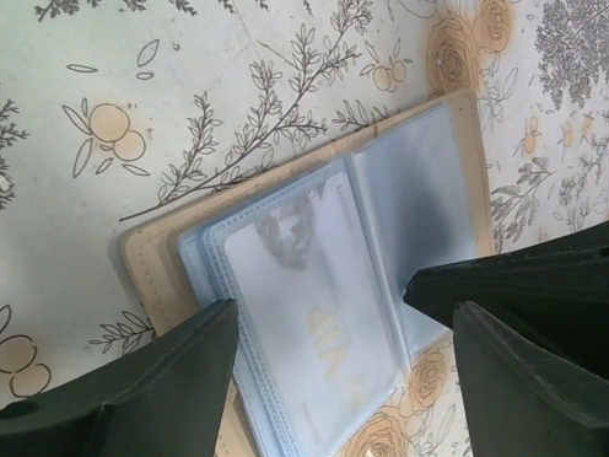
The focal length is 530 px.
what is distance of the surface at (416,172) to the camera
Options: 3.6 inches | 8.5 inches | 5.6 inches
8.5 inches
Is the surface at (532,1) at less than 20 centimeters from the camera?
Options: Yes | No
No
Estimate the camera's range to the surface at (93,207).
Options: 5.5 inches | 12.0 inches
5.5 inches
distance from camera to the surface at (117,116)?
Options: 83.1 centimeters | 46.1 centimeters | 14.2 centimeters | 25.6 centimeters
14.2 centimeters
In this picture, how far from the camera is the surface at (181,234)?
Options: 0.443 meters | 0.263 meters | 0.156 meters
0.156 meters
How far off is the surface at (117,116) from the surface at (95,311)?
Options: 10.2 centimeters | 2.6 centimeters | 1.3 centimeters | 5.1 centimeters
5.1 centimeters
